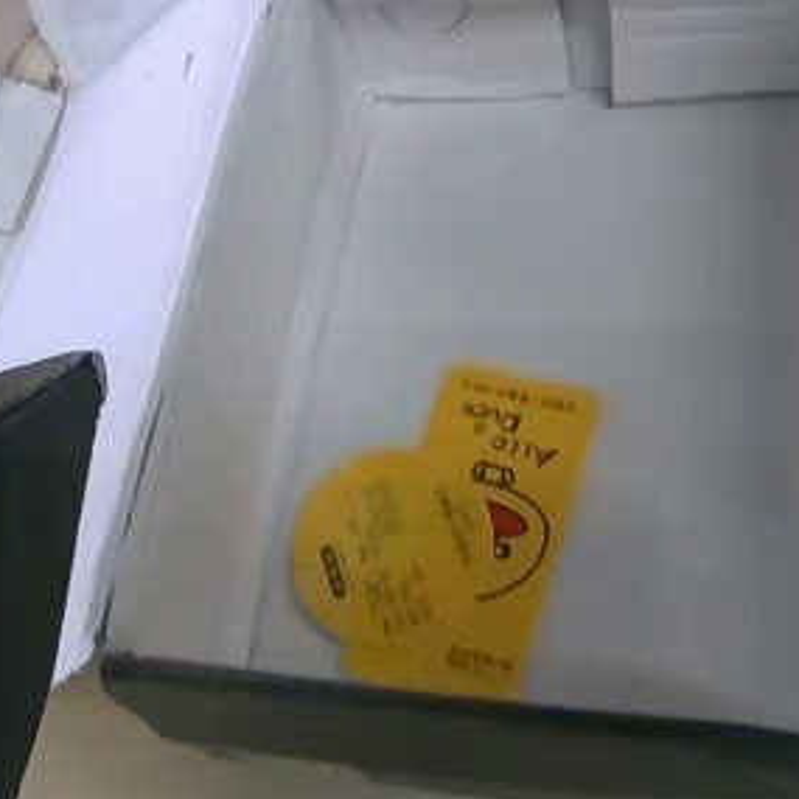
**Question:** width of the yellow paper tag at column 393, row 542?
**Answer:** 43 mm

